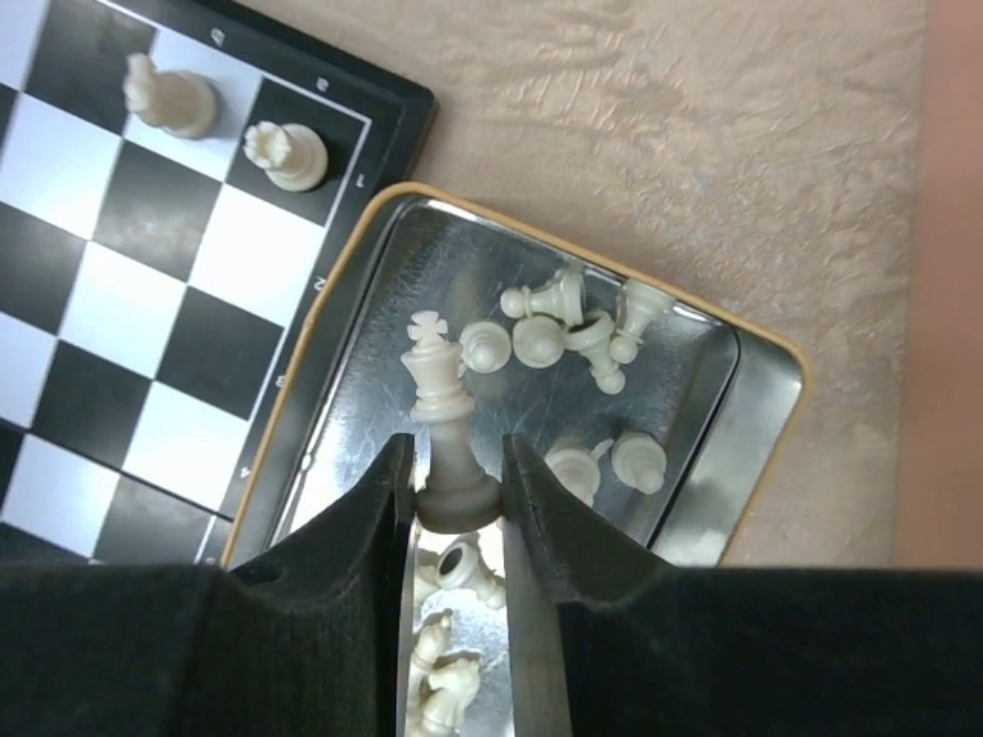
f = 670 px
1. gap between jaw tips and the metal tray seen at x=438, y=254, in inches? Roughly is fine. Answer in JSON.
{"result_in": 3}
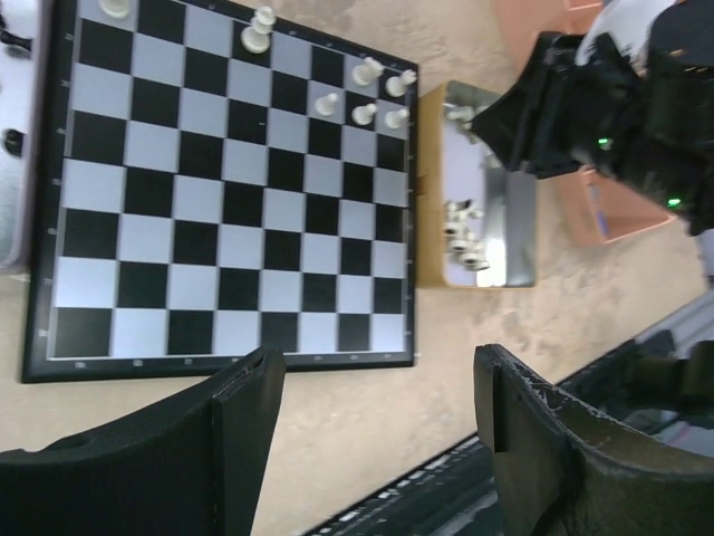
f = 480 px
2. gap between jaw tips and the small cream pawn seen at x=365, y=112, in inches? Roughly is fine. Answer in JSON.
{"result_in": 12}
